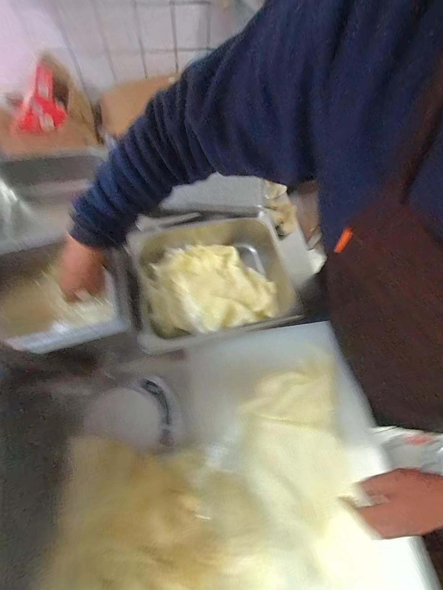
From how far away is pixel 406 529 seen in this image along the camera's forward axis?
347 millimetres

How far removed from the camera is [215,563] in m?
0.40

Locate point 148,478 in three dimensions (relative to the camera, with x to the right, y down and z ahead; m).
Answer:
(-0.118, 0.298, 0.409)

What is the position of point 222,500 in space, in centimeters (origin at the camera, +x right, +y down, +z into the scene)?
(0.1, 35.4, 43.3)

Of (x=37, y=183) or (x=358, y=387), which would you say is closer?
(x=358, y=387)

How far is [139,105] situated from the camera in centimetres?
124.9

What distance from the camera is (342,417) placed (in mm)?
520

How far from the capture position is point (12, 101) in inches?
43.76

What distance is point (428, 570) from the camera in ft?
1.58

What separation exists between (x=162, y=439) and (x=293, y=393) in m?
0.27

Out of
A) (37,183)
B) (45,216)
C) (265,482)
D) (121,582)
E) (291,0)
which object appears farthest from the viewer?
(291,0)

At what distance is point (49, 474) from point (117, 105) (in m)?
1.38

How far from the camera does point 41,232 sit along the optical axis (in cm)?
77.5

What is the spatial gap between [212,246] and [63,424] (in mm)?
471

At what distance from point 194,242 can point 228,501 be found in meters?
0.53

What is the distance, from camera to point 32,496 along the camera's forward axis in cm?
35.4

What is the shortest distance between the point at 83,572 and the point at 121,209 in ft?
1.66

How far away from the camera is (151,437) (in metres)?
0.47

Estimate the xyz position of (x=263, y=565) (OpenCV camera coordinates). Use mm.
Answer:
(71, 449, 418)

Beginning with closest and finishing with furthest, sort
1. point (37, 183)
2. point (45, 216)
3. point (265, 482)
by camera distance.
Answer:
point (265, 482)
point (37, 183)
point (45, 216)

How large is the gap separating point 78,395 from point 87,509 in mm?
185

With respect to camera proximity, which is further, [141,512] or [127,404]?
[127,404]

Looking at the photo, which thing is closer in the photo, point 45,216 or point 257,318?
point 257,318
